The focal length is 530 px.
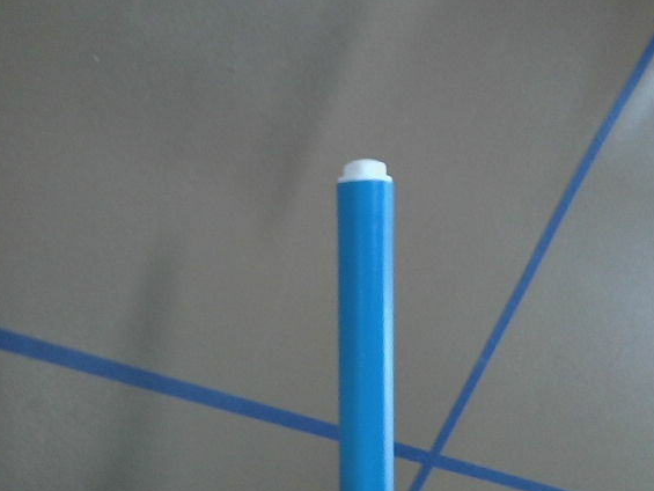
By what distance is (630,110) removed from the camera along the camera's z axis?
382 millimetres

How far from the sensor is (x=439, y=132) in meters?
0.322

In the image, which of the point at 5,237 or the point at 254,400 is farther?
the point at 254,400

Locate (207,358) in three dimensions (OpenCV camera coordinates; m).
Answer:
(-0.065, 0.061, 0.290)

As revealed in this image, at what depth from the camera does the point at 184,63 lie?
0.255m

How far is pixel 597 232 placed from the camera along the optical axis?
0.393 meters

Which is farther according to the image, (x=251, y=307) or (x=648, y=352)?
(x=648, y=352)

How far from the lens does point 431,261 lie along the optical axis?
1.108 feet

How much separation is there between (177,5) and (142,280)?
13.4cm

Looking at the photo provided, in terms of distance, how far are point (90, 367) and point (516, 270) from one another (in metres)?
0.273

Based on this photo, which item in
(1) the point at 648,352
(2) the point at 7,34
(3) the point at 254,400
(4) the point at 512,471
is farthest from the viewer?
(1) the point at 648,352

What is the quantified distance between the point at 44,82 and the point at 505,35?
10.15 inches

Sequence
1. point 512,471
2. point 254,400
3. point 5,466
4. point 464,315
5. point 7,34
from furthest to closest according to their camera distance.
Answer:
1. point 512,471
2. point 464,315
3. point 254,400
4. point 5,466
5. point 7,34

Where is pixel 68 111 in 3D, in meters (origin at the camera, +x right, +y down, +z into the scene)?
(-0.116, -0.060, 0.239)

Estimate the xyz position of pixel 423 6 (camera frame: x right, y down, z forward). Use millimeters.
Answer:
(54, -135, 301)

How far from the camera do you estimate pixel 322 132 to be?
0.291 meters

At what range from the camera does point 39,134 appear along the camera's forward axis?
236 millimetres

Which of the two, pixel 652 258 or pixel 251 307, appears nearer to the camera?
pixel 251 307

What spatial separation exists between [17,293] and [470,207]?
25.8 cm

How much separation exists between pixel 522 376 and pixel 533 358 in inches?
0.61

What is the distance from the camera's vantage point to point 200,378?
291 millimetres

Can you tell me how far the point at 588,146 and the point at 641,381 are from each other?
0.708ft

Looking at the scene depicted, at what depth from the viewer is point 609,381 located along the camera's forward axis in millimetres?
433
